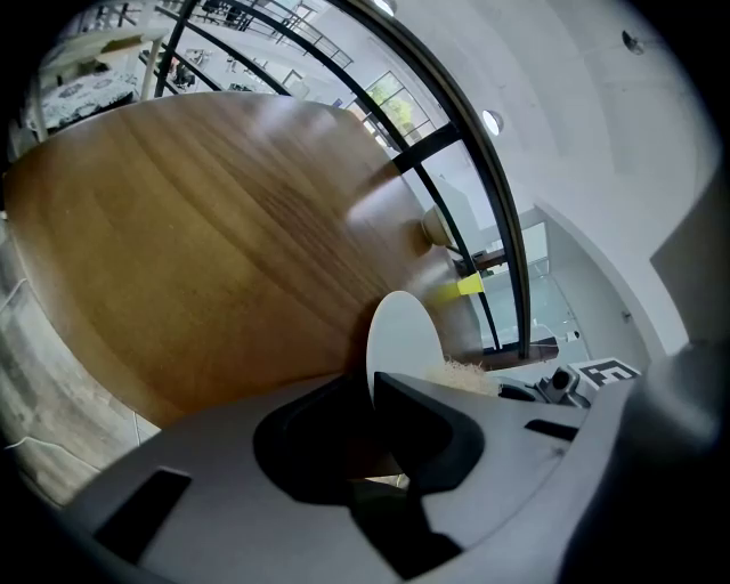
<question>What distance is there between the spot at pixel (331, 346) and the spot at pixel (218, 187)? Give it in m.</question>
<answer>Roughly 0.126 m</answer>
<question>Can you tell me whether the spot at pixel (478, 205) or the spot at pixel (281, 300) is closer to the camera?</question>
<answer>The spot at pixel (281, 300)</answer>
<question>How far is the spot at pixel (218, 187) from me, looking through this camera? Give it in m.</question>
<answer>Roughly 0.077 m</answer>
<question>depth from camera for the spot at pixel (392, 193)
Give it in m.</question>
<answer>Roughly 0.309 m</answer>
